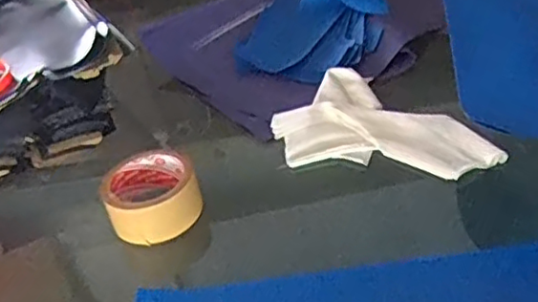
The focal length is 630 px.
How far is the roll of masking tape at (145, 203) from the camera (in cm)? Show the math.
Edges: (101, 198), (203, 198)
True size ≈ 10.3 cm
Size in pixels = 203 − 101 = 102 px
Depth = focal length × true size / size in pixels = 630 × 10.3 / 102 = 63.6 cm
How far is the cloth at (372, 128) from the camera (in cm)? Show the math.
Edges: (272, 133), (505, 151)
True size ≈ 25.9 cm
Size in pixels = √((505 − 272)² + (151 − 133)²) = 234 px
Depth = focal length × true size / size in pixels = 630 × 25.9 / 234 = 69.7 cm
